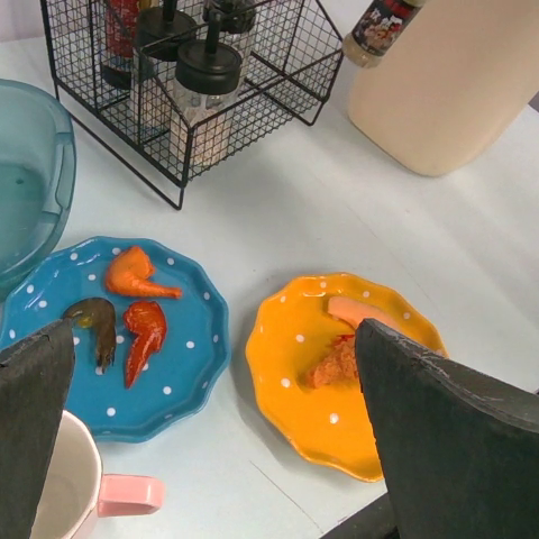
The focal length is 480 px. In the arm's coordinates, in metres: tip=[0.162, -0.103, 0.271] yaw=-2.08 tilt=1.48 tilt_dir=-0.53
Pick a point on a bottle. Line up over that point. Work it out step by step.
Bottle: pixel (365, 34)
Where the gripper would land: (170, 495)
Error right in the image ≈ 0.140 m
Error up in the image ≈ 0.330 m
Image right, in the arm's axes = (cos(yaw), sin(yaw)) = (cos(-2.08), sin(-2.08)) = (-0.487, -0.873)
Image up, in the arm's axes = (-sin(yaw), cos(yaw)) = (0.873, -0.487)
Move = error right × image right + error up × image up = 0.140 × (-0.487, -0.873) + 0.330 × (0.873, -0.487) = (0.220, -0.283) m
Target = tip + move = (0.162, -0.103) + (0.220, -0.283) = (0.382, -0.386) m
Length of the move = √(0.220² + (-0.283)²) = 0.358 m
Lined up already (within 0.02 m)? 0.358 ≥ 0.02, so no
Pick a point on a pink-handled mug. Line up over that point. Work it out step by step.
Pink-handled mug: pixel (84, 494)
Where the gripper would land: (170, 495)
Error right in the image ≈ -0.052 m
Error up in the image ≈ -0.019 m
Image right, in the arm's axes = (cos(yaw), sin(yaw)) = (cos(-2.08), sin(-2.08)) = (-0.487, -0.873)
Image up, in the arm's axes = (-sin(yaw), cos(yaw)) = (0.873, -0.487)
Move = error right × image right + error up × image up = -0.052 × (-0.487, -0.873) + (-0.019) × (0.873, -0.487) = (0.009, 0.055) m
Target = tip + move = (0.162, -0.103) + (0.009, 0.055) = (0.171, -0.048) m
Length of the move = √(0.009² + 0.055²) = 0.056 m
Lined up already (within 0.02 m)? 0.056 ≥ 0.02, so no
